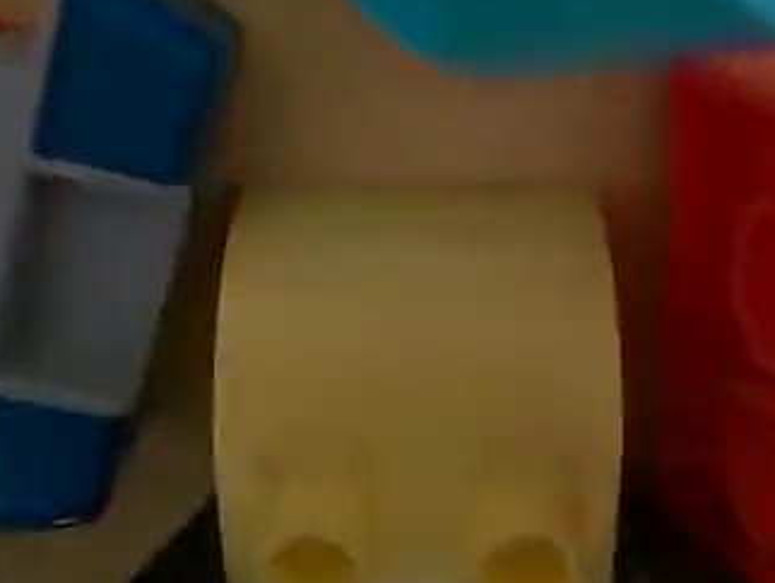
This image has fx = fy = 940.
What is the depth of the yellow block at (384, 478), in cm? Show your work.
True span ≈ 3.3 cm
Endpoints: (215, 478), (619, 478)
Span in the image = 619 - 215 = 404 px
Depth = focal length · true span / span in the image = 940 · 3.3 / 404 = 7.7 cm
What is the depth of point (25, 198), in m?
0.074
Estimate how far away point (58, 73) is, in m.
0.072
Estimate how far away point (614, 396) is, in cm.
7.6
